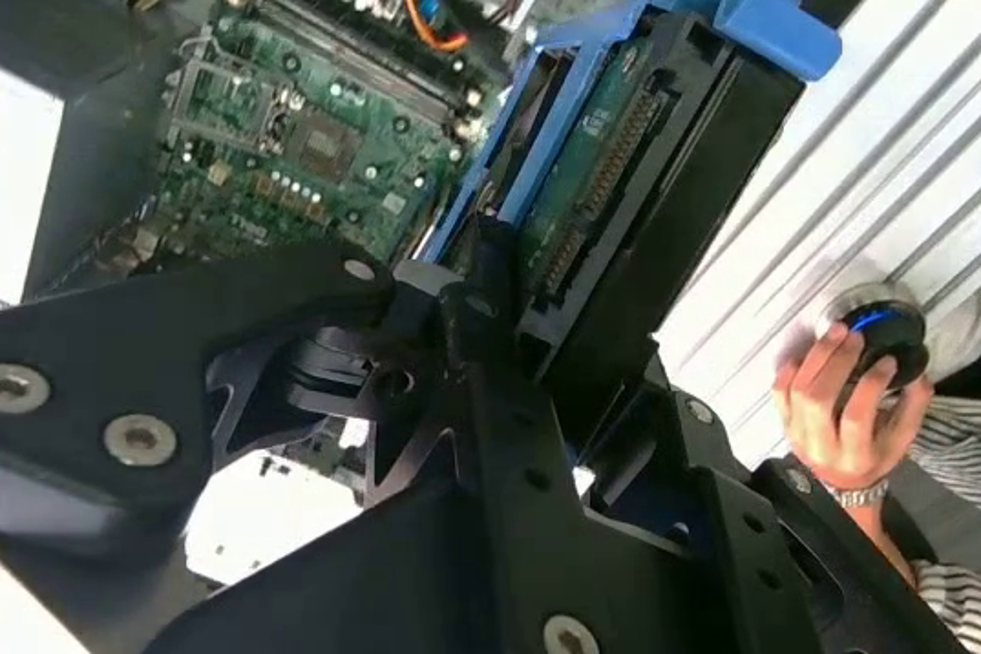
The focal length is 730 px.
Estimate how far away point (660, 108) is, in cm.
11.0
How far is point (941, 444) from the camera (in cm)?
80.4
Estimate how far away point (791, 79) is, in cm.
10.5
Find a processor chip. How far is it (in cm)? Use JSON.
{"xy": [320, 145], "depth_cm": 46.9}
